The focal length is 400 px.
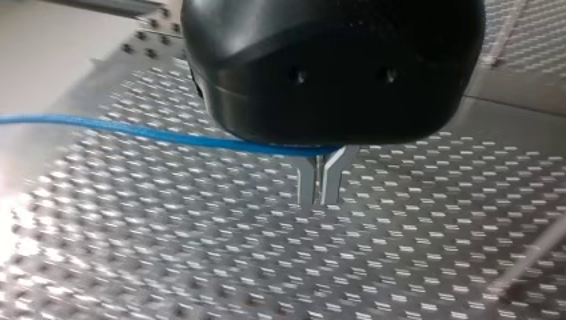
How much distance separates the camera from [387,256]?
0.292 m

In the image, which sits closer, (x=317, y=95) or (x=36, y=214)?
(x=317, y=95)

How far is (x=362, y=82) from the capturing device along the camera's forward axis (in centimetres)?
7.9

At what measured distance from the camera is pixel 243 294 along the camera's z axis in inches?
10.57

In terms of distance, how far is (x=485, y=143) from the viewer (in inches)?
14.99

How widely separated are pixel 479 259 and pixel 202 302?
196 mm

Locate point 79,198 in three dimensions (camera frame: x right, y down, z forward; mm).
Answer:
(-156, 19, 306)

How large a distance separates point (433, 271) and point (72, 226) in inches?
10.05

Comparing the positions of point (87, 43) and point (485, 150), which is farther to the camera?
point (87, 43)

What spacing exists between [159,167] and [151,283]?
104 mm

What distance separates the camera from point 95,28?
52.0 centimetres

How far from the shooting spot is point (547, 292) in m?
0.277

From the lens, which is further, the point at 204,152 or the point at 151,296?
the point at 204,152

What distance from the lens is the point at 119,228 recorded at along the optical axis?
0.292 m

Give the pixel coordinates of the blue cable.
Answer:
(134, 132)

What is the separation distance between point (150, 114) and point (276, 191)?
0.151 m

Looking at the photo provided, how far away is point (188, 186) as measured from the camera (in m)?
0.326

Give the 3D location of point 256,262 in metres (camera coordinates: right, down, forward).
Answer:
(-0.021, 0.063, 0.285)
